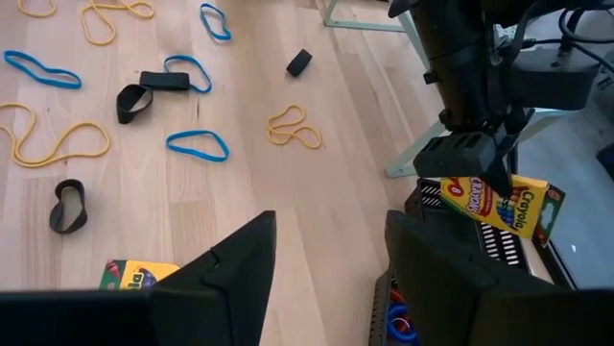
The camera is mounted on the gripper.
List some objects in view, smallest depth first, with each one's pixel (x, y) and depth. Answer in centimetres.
black velcro strap: [57, 212], 29.4 cm
yellow rubber band: [16, 143], 31.5 cm
black velcro strap: [127, 98], 36.5 cm
black velcro strap: [174, 81], 39.1 cm
black plastic basket: [505, 246], 42.5 cm
yellow rubber band: [271, 130], 42.6 cm
black velcro strap: [300, 61], 48.3 cm

